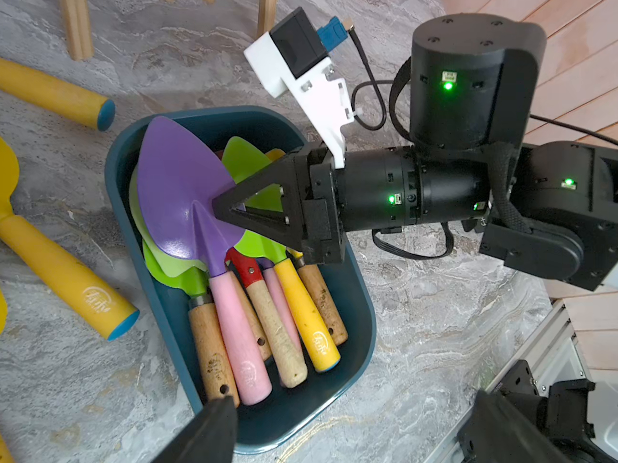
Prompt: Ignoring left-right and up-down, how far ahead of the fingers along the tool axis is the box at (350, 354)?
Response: 15.5 centimeters forward.

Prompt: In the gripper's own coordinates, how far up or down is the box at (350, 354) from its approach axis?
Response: 14.9 centimeters down.

